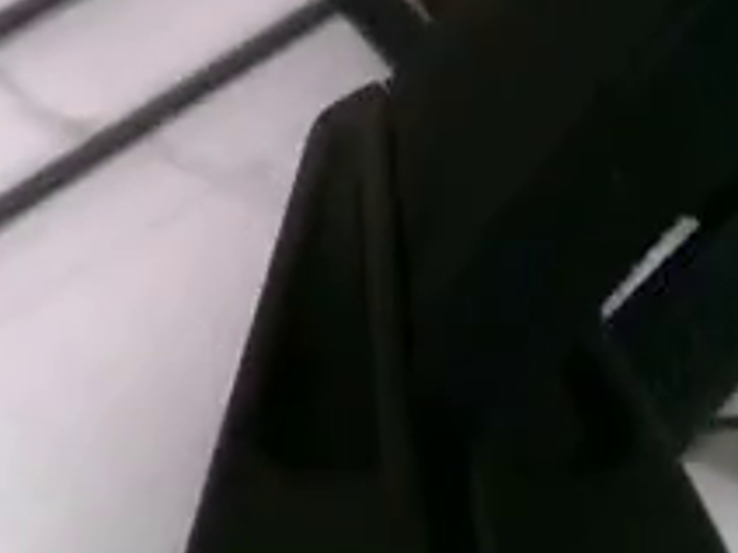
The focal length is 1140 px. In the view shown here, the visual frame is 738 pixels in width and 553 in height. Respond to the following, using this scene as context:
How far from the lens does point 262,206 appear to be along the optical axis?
2.640 ft

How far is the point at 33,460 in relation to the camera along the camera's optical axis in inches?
29.23

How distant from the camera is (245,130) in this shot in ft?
2.726

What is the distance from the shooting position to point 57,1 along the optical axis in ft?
2.836

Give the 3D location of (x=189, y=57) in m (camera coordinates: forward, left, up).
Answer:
(0.852, 0.139, 0.169)

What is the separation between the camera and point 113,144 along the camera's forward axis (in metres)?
0.824

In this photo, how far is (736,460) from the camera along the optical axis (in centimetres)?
50.2

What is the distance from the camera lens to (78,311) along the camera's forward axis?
77.9 centimetres

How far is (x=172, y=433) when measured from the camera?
2.468ft

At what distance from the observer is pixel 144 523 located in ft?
2.398
